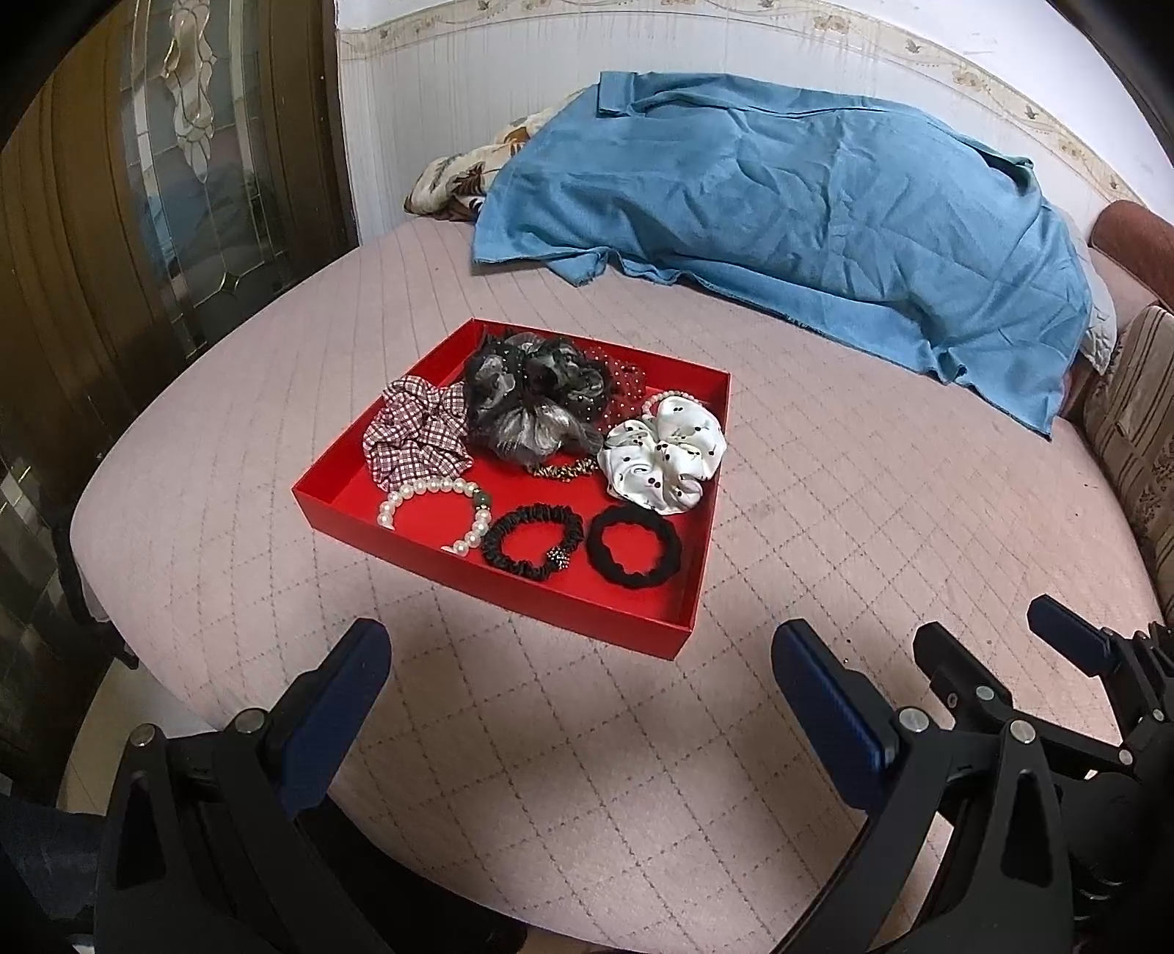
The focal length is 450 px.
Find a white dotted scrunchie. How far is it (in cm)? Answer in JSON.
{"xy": [665, 456], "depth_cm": 25.9}
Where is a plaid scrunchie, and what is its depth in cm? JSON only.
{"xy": [419, 437], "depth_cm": 28.3}
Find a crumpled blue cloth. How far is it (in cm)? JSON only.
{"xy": [771, 221], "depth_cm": 47.2}
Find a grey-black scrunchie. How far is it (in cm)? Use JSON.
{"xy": [529, 397], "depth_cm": 27.6}
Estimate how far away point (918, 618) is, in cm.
23.3
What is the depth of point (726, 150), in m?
0.502
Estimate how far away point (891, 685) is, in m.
0.201
